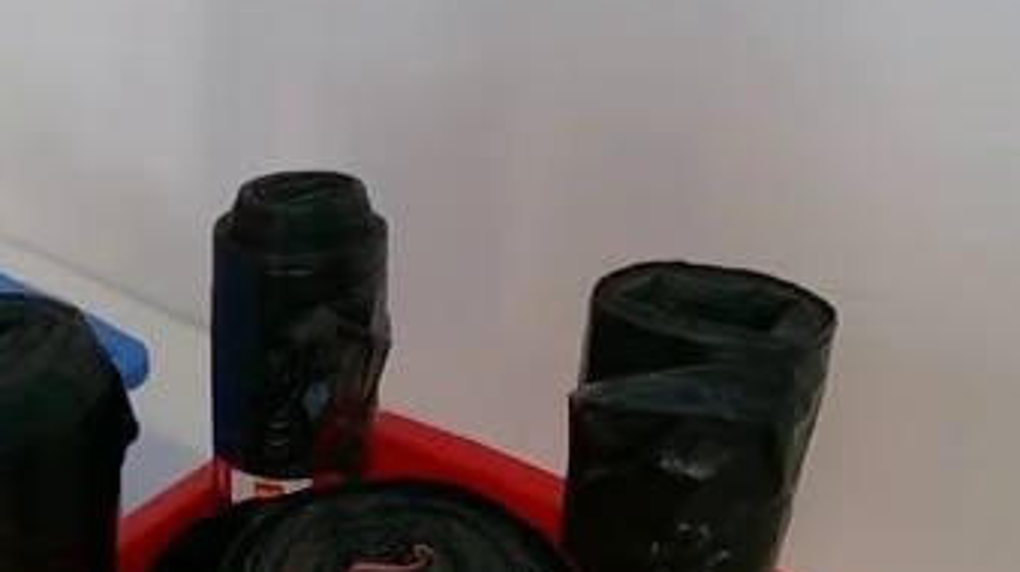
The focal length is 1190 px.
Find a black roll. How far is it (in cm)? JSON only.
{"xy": [705, 365], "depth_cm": 21.6}
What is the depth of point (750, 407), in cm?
21.5
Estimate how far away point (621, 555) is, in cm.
23.8
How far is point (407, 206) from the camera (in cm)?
45.3
